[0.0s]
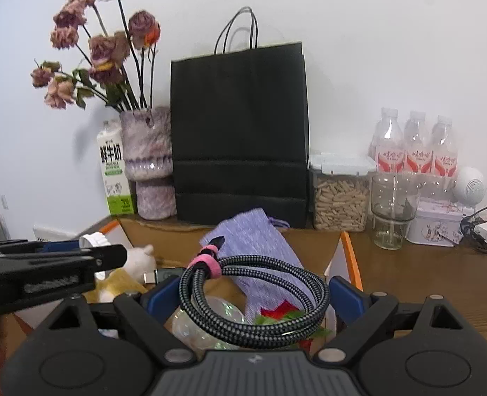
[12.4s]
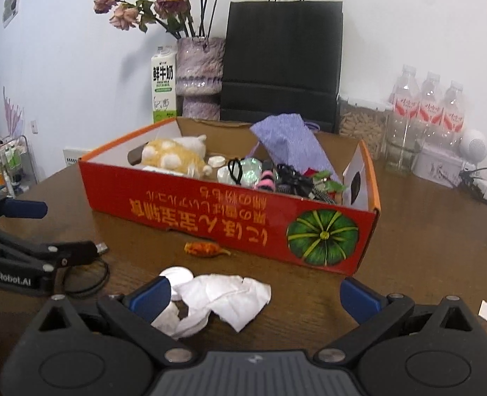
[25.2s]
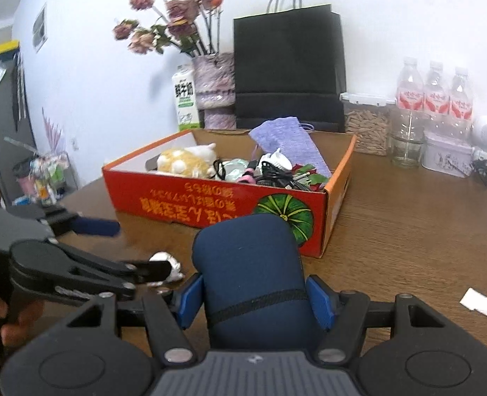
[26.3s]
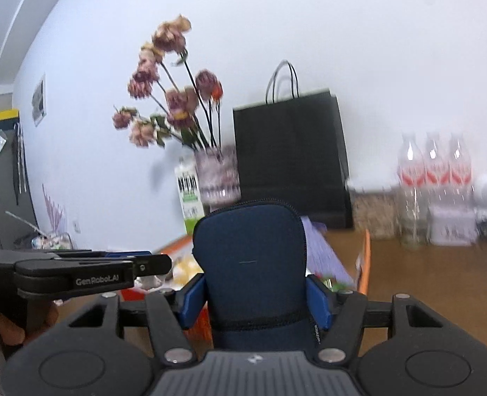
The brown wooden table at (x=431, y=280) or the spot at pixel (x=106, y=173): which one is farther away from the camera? Of the brown wooden table at (x=431, y=280) and the spot at pixel (x=106, y=173), the one farther from the camera is the spot at pixel (x=106, y=173).
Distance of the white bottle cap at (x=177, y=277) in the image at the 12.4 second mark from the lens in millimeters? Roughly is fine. The depth at the white bottle cap at (x=177, y=277) in the image at the 12.4 second mark is 201 mm.
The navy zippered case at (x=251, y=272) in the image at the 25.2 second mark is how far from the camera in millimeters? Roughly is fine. The depth of the navy zippered case at (x=251, y=272) in the image at the 25.2 second mark is 115 mm.
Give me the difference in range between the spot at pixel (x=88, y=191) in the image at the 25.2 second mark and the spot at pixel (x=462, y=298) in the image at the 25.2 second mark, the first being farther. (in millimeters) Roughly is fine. Relative to the camera, the spot at pixel (x=88, y=191) in the image at the 25.2 second mark is deeper than the spot at pixel (x=462, y=298) in the image at the 25.2 second mark by 332 mm.
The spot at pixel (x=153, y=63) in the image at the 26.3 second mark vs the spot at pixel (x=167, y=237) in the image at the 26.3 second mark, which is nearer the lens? Looking at the spot at pixel (x=153, y=63) in the image at the 26.3 second mark and the spot at pixel (x=167, y=237) in the image at the 26.3 second mark, what sits nearer the lens is the spot at pixel (x=153, y=63) in the image at the 26.3 second mark.
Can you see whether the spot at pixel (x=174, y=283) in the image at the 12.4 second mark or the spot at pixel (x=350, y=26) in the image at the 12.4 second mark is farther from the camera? In terms of distance to the camera, between the spot at pixel (x=174, y=283) in the image at the 12.4 second mark and the spot at pixel (x=350, y=26) in the image at the 12.4 second mark the larger belongs to the spot at pixel (x=350, y=26) in the image at the 12.4 second mark.
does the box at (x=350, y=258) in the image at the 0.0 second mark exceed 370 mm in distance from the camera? No.
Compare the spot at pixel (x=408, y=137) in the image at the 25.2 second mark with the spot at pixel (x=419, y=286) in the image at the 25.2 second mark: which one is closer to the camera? In the depth comparison of the spot at pixel (x=408, y=137) in the image at the 25.2 second mark and the spot at pixel (x=419, y=286) in the image at the 25.2 second mark, the closer one is the spot at pixel (x=419, y=286) in the image at the 25.2 second mark.
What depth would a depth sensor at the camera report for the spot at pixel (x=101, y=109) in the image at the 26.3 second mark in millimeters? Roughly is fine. Measured from the camera, the spot at pixel (x=101, y=109) in the image at the 26.3 second mark is 1074 mm away.
